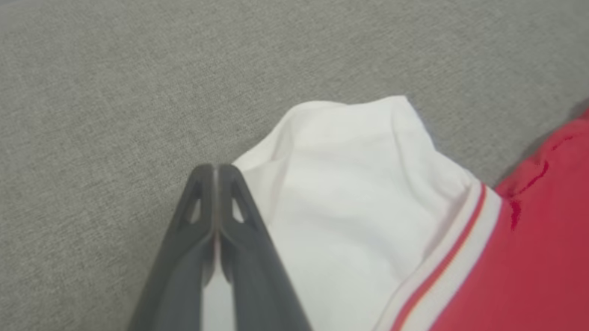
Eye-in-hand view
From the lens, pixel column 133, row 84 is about 16.5 cm away.
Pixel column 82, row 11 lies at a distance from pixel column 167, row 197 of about 12.2 cm.
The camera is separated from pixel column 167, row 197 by 14.5 cm.
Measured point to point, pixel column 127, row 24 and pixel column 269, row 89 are 8.6 cm apart.
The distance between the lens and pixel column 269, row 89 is 18.7 cm.
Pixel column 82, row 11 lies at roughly 18.0 cm from the camera.
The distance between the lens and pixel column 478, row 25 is 25.4 cm.
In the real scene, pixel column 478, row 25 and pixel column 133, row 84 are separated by 21.9 cm, point to point.
